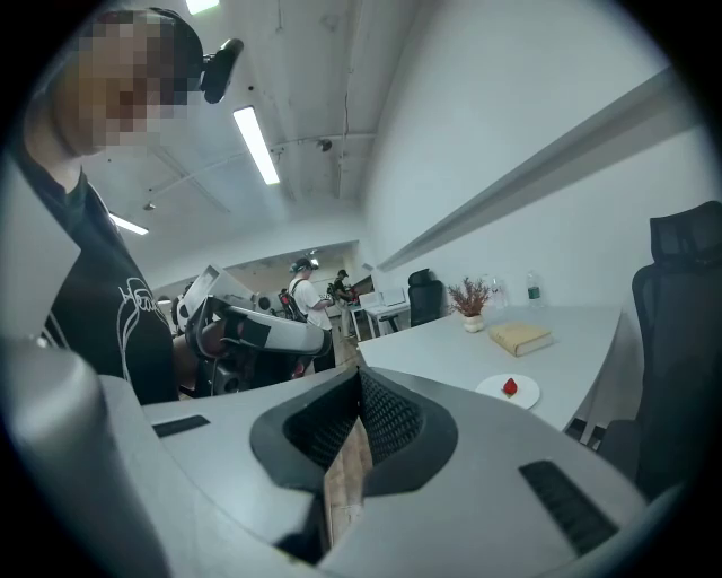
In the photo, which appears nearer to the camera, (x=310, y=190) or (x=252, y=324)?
(x=252, y=324)

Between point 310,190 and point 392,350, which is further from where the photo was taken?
point 310,190

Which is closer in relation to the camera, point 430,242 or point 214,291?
point 214,291

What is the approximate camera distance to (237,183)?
219.5 centimetres

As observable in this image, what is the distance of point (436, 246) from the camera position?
155.4 cm

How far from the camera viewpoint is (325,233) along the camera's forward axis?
3083 mm

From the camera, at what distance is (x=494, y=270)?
3.194ft

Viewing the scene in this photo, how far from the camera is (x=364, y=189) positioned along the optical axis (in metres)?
2.689

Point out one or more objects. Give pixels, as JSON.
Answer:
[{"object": "strawberry", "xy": [510, 388]}]

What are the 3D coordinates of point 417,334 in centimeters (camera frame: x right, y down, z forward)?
(32.6, 28.1, 93.8)

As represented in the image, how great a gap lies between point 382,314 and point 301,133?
2.488 metres

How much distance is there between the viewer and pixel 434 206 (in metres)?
1.226

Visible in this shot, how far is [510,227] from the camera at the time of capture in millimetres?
786

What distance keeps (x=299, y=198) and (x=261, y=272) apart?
2575mm

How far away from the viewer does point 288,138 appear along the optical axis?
1603 millimetres

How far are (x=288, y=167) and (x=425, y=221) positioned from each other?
2191mm

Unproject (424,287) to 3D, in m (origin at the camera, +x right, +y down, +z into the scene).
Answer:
(0.668, 0.012, 1.736)

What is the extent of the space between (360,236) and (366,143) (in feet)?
5.284
